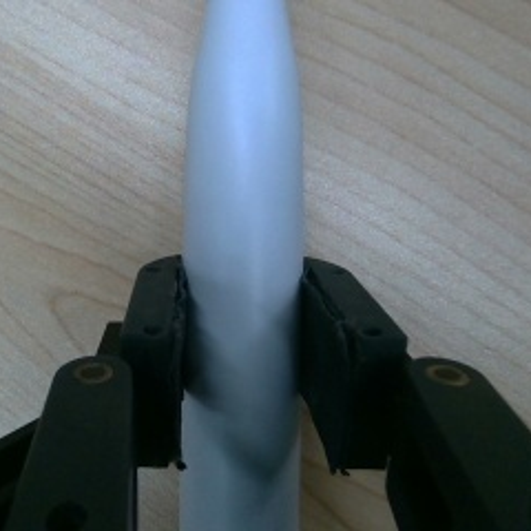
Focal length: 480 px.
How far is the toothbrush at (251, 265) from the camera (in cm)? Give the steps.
Real size ≈ 2.1 cm
Edges: (183, 264), (301, 266)
Apparent size = sqrt((301 - 183)^2 + (266 - 264)^2) = 118 px
Depth = focal length * real size / apparent size = 480 * 2.1 / 118 = 8.5 cm
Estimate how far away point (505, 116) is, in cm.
10.5
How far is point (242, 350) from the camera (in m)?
0.083
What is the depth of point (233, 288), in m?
0.082
